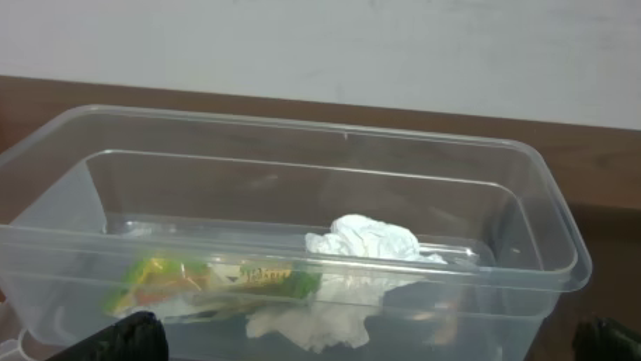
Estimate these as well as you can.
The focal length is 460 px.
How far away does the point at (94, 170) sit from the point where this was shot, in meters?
0.356 m

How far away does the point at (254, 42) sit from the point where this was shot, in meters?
0.611 m

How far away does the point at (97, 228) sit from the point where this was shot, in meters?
0.365 m

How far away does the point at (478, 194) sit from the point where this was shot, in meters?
0.321 m

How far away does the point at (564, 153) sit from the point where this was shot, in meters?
0.519 m

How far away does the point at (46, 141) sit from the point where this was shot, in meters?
0.314 m

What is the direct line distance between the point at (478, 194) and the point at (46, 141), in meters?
0.293 m

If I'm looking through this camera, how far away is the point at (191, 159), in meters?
0.351 m

